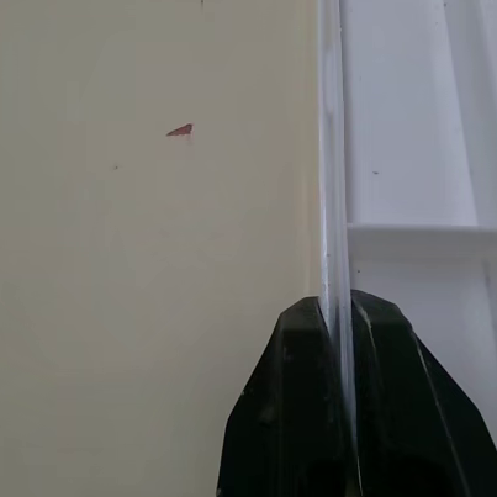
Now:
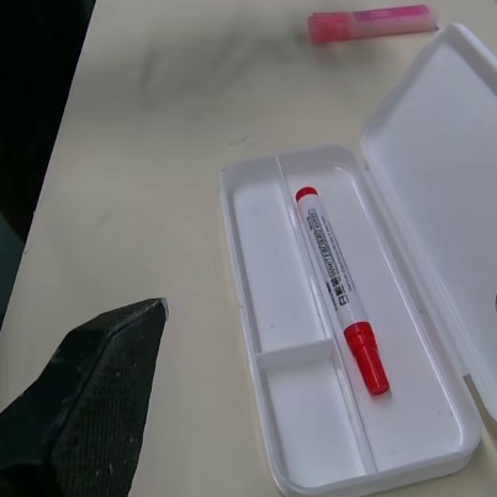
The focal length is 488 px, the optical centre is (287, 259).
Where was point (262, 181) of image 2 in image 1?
out of view
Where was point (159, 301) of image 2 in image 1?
on the gripper
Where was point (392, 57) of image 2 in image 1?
out of view
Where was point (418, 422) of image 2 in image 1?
hidden
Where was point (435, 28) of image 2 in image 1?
out of view
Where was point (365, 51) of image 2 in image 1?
out of view
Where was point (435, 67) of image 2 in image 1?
out of view
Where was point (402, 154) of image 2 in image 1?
out of view
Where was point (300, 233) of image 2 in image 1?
out of view
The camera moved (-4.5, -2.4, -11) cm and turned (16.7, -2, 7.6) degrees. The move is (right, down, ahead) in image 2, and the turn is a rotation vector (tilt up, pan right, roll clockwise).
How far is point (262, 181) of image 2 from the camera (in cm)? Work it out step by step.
Same point in image 1: out of view, so can't triangulate
Depth ≈ 29.8 cm
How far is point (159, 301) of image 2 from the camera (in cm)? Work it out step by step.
Same point in image 1: it moves with the camera, so can't triangulate
Depth ≈ 9.9 cm
